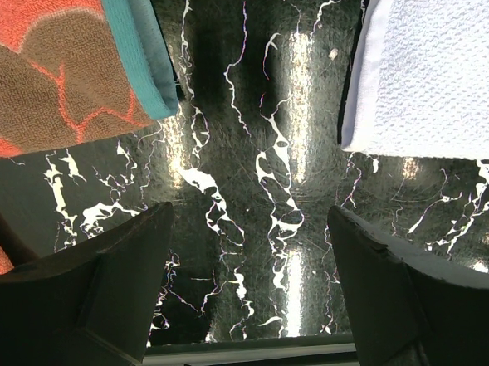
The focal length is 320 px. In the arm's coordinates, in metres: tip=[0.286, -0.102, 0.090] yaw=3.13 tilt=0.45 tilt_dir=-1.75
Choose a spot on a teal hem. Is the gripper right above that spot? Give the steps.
Teal hem: at (140, 44)
Spot straight below the gripper: (243, 149)
Offset right in the image ≈ -0.056 m
Offset up in the image ≈ 0.068 m
Image right, in the arm's axes = (cos(yaw), sin(yaw)) = (cos(3.13), sin(3.13)) = (-1.000, 0.012)
Image up, in the arm's axes = (-sin(yaw), cos(yaw)) = (-0.012, -1.000)
Move = offset right × image right + offset up × image up = -0.056 × (-1.000, 0.012) + 0.068 × (-0.012, -1.000) = (0.055, -0.069) m
Target = tip + move = (0.286, -0.102) + (0.055, -0.069) = (0.341, -0.171) m
Distance to move = √(0.055² + (-0.069)²) = 0.088 m
Lined up (within 0.02 m)? 0.088 ≥ 0.02, so no
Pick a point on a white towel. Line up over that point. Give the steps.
White towel: at (433, 92)
Spot straight below the gripper: (243, 149)
Offset right in the image ≈ 0.116 m
Offset up in the image ≈ 0.043 m
Image right, in the arm's axes = (cos(yaw), sin(yaw)) = (cos(3.13), sin(3.13)) = (-1.000, 0.012)
Image up, in the arm's axes = (-sin(yaw), cos(yaw)) = (-0.012, -1.000)
Move = offset right × image right + offset up × image up = 0.116 × (-1.000, 0.012) + 0.043 × (-0.012, -1.000) = (-0.117, -0.042) m
Target = tip + move = (0.286, -0.102) + (-0.117, -0.042) = (0.169, -0.144) m
Distance to move = √((-0.117)² + (-0.042)²) = 0.124 m
Lined up before moving (within 0.02 m)? 0.124 ≥ 0.02, so no
